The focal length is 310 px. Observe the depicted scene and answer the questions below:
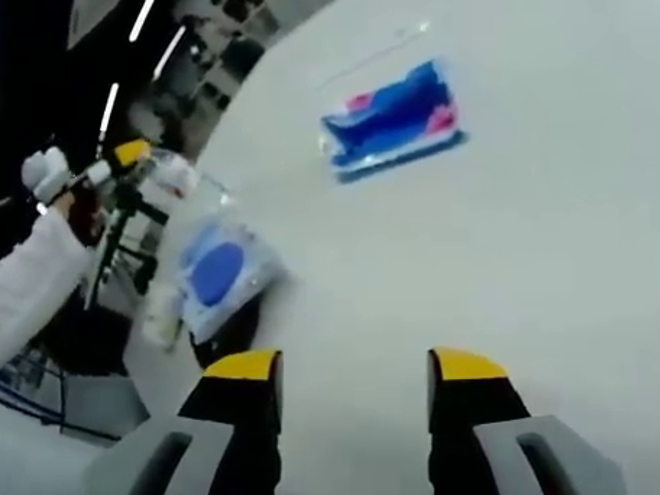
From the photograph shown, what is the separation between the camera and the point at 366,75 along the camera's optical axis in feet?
1.13

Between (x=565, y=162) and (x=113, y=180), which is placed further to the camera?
(x=113, y=180)

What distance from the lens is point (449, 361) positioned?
0.294ft

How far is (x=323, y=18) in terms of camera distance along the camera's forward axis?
2.274ft

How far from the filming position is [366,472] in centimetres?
14.8

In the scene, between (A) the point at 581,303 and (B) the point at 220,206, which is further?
(B) the point at 220,206

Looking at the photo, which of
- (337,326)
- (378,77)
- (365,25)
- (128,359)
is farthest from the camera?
(128,359)

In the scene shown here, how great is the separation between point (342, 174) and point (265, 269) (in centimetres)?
11.5

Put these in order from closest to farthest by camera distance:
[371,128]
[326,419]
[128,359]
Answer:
1. [326,419]
2. [371,128]
3. [128,359]

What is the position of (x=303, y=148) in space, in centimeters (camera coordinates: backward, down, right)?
(-36.9, -12.4, -3.4)

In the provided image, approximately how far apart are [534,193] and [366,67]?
0.30 m

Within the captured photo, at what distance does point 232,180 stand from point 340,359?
15.80 inches

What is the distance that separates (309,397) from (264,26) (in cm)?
298.5

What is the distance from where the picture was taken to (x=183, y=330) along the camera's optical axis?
39.6 centimetres

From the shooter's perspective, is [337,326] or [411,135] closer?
[337,326]

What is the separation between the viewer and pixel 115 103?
11.974 feet

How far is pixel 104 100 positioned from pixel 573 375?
18.434ft

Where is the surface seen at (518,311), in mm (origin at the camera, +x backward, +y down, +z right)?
(-133, 36, 95)

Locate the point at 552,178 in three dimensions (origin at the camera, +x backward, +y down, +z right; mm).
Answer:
(-142, -37, 130)

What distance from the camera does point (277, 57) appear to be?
799mm

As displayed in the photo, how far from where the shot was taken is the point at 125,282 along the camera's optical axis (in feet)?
2.13

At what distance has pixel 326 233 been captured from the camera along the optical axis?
26.6 centimetres

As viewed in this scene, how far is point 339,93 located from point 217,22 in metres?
3.59
